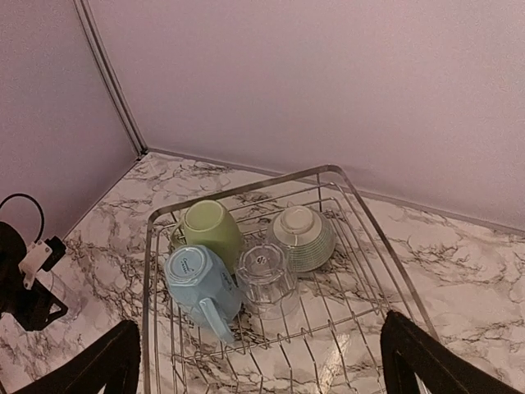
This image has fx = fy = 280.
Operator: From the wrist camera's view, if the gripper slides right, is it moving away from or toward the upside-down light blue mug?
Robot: away from
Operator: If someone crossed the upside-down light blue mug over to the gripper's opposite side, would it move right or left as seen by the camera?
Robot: right
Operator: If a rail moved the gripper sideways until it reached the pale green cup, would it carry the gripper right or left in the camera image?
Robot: left
